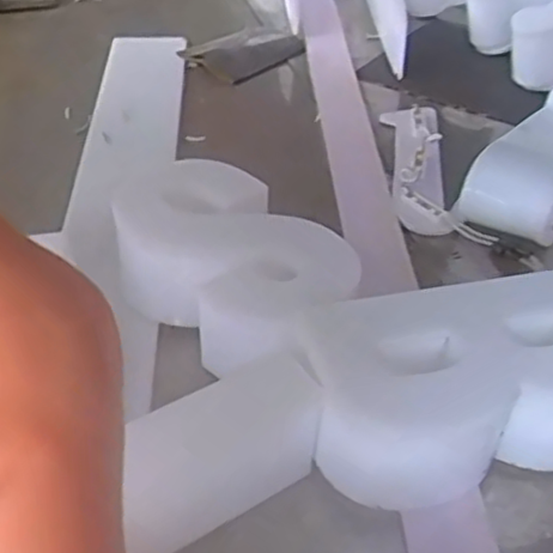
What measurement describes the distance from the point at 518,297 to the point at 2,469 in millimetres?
241

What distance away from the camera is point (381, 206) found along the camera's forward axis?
400 mm

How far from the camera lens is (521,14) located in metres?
0.477

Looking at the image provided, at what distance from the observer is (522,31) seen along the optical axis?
0.477 meters

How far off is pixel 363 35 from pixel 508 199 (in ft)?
0.869

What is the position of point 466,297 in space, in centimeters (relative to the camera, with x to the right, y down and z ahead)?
(6.8, 0.7, 27.7)

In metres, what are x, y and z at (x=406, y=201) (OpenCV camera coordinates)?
(0.066, -0.038, 0.393)

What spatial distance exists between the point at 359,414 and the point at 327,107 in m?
0.283

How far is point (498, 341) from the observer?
0.263 meters

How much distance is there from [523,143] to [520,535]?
21.3 cm

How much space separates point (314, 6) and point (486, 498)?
0.466 meters

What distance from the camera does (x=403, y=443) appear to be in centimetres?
23.4

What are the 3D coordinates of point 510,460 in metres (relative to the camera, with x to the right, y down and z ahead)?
(0.081, 0.063, 0.267)

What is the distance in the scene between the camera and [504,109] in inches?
19.12

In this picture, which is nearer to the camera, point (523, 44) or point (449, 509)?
point (449, 509)

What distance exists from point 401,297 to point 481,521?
0.260 feet

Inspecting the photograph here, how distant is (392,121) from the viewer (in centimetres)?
47.2

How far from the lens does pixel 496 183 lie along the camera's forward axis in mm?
363

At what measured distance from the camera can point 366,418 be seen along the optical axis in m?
0.237

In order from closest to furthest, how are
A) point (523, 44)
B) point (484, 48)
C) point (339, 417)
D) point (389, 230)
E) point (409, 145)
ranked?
1. point (339, 417)
2. point (389, 230)
3. point (409, 145)
4. point (523, 44)
5. point (484, 48)

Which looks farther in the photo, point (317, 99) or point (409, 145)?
point (317, 99)

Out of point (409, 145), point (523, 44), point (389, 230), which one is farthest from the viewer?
point (523, 44)

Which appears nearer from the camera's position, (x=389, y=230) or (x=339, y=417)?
(x=339, y=417)
